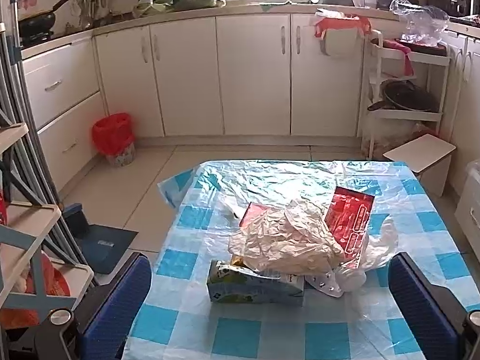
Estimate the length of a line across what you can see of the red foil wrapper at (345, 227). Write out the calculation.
Real size ≈ 6.1 cm
Edges: (325, 223), (365, 232)
Size in pixels = √((365 - 325)² + (232 - 223)²) = 41 px
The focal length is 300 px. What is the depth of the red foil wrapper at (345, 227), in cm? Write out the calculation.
Depth = focal length · real size / size in pixels = 300 · 6.1 / 41 = 44.6 cm
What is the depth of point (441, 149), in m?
1.093
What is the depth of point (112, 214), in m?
1.194
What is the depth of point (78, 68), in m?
1.292
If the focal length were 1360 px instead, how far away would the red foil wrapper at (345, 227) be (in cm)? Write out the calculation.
Depth = focal length · real size / size in pixels = 1360 · 6.1 / 41 = 202.3 cm
